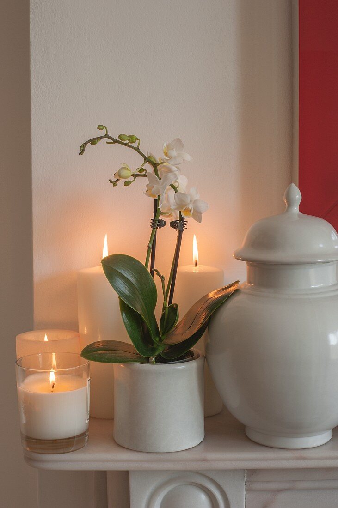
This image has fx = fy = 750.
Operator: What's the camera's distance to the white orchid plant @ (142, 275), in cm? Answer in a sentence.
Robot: In this image, the depth of the white orchid plant @ (142, 275) is roughly 86 cm.
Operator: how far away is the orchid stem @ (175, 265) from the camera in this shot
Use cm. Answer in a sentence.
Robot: The photo places the orchid stem @ (175, 265) at a depth of 91 cm.
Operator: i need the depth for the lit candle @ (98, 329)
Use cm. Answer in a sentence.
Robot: Seen from the camera, the lit candle @ (98, 329) lies at a depth of 93 cm.
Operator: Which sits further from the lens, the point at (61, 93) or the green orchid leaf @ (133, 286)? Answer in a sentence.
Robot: Between the point at (61, 93) and the green orchid leaf @ (133, 286), the one that lies farther from the camera is the point at (61, 93).
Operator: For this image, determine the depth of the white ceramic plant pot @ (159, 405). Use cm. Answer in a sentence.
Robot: The white ceramic plant pot @ (159, 405) lies at roughly 83 cm from the camera.
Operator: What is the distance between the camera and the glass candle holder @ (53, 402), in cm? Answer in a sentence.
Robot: The glass candle holder @ (53, 402) lies at roughly 83 cm from the camera.
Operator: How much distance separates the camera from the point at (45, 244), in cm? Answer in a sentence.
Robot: From the lens, the point at (45, 244) is about 99 cm away.
